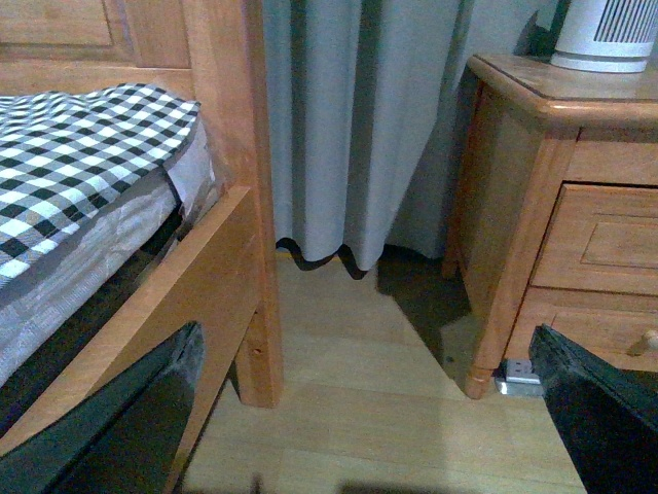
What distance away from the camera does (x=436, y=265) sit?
1.02 metres

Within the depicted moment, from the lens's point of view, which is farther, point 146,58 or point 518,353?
point 518,353

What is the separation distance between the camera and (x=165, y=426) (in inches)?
3.33

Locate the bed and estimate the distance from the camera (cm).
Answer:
(122, 207), 29.6 cm

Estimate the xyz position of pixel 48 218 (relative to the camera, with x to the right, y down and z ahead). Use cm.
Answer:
(-15.8, -1.9, 22.9)

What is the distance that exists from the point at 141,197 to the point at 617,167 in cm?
49.3

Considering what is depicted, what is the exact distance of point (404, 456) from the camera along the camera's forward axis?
2.018 ft

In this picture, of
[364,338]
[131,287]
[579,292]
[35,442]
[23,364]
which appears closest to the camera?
[35,442]

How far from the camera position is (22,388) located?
22.0 cm

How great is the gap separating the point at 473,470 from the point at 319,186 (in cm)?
58.0

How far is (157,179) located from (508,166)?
440 mm

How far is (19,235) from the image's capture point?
213 mm

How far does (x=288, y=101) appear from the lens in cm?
80.3

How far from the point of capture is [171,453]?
0.290 feet

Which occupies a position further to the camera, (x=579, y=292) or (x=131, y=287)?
(x=579, y=292)

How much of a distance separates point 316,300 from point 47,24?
2.143 ft

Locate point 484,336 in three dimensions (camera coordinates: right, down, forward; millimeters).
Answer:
(234, 124, 612)

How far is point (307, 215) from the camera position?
0.92 meters
